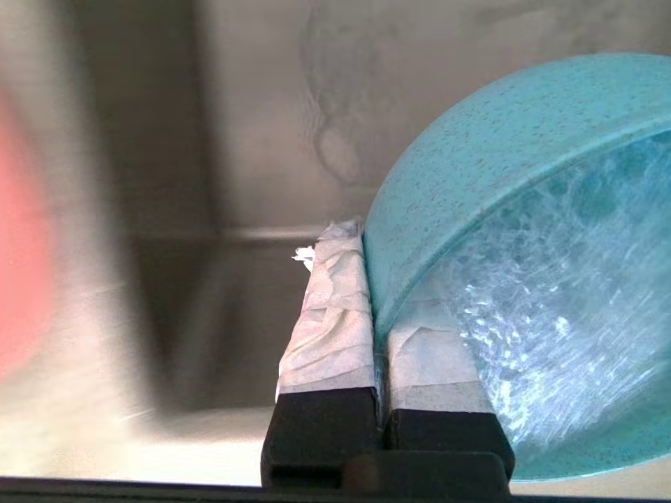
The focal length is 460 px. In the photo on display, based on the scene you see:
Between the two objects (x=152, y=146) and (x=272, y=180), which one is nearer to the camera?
(x=152, y=146)

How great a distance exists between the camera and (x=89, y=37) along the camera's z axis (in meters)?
0.20

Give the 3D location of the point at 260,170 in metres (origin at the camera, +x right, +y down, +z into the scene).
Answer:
(-0.067, -0.072, 0.402)

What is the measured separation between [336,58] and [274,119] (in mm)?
71

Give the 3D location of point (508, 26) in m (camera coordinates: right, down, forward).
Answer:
(0.139, -0.181, 0.368)

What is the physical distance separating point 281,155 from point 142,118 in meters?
0.15

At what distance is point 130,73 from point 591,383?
27.1 cm

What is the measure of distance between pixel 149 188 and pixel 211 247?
13.6cm

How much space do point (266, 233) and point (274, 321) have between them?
0.11 metres

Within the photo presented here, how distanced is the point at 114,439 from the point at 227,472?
0.07m

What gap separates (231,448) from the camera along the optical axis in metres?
0.25

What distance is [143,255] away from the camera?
259mm

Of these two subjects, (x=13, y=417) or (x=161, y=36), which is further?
(x=161, y=36)

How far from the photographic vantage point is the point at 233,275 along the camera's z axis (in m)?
0.38

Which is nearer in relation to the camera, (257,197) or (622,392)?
(622,392)

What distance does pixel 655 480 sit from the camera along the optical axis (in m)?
0.30

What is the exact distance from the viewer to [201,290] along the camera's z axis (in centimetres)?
35.3

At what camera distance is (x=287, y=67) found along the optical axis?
0.37m

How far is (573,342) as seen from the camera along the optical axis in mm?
187

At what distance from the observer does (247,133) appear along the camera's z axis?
1.277 feet

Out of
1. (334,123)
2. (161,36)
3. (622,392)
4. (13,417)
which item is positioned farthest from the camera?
(334,123)

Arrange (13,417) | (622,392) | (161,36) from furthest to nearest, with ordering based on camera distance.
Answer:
(161,36), (13,417), (622,392)

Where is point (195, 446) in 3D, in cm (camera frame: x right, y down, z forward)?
(-7.6, 10.6, 24.2)
